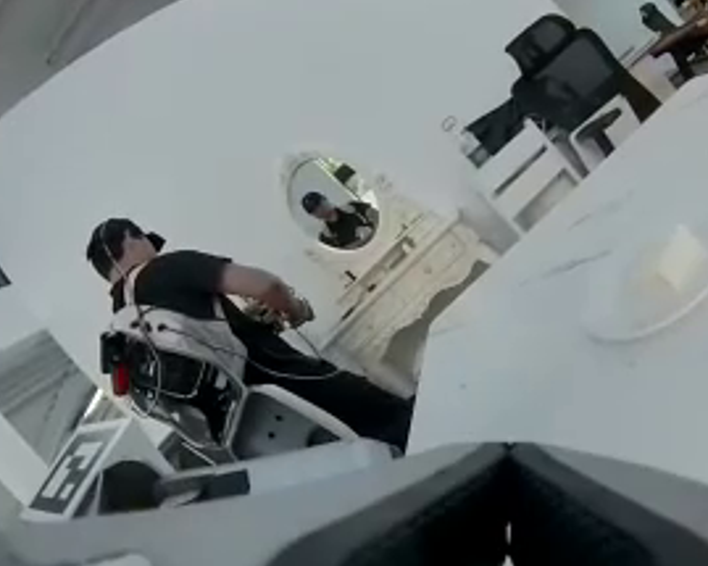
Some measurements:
How far from the camera would you say the spot at (x=540, y=148) is, in feet?
about 4.4 feet
Report the depth value at the spot at (x=643, y=251). Report lengths in feet.
about 1.0 feet
What's the camera depth reading for the plate at pixel (x=661, y=277), in feet?
about 0.8 feet
closer one? the spot at (x=180, y=6) / the spot at (x=440, y=330)
the spot at (x=440, y=330)
Does the spot at (x=501, y=235) fall at a range of less than 3 feet from the camera? Yes or no?
no
Measure how far the spot at (x=501, y=235) and the plate at pixel (x=661, y=277) are from each other. Report lengths in feet.
about 5.8 feet
